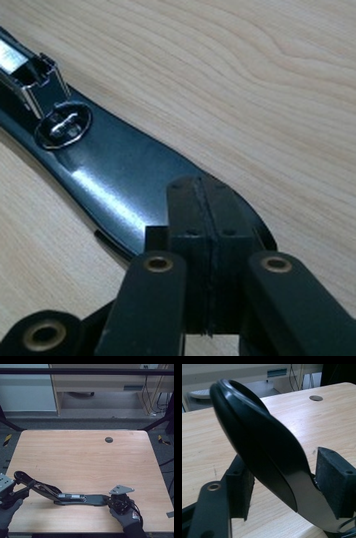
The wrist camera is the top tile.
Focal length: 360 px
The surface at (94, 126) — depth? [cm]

about 16.8 centimetres

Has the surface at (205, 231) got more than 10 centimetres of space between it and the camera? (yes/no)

no

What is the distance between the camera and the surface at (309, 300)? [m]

about 0.055 metres

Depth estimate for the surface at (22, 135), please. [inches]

about 6.6 inches

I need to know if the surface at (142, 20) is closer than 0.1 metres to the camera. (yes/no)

no

